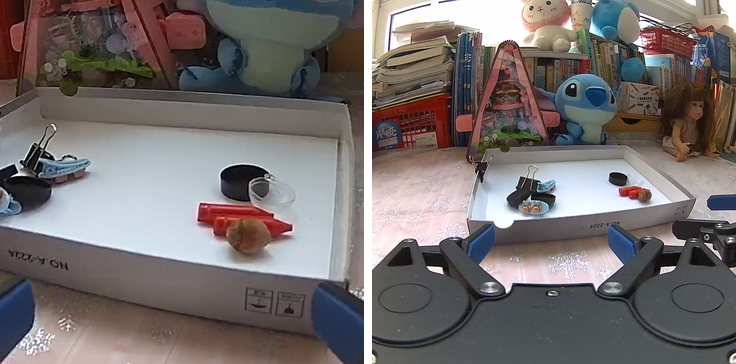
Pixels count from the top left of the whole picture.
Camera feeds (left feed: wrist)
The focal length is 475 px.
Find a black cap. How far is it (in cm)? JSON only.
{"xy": [242, 181], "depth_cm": 31.5}
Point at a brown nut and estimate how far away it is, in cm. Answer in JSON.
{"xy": [248, 236], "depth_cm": 25.5}
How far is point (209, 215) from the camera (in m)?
0.286
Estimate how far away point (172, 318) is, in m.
0.221
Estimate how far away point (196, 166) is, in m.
0.358
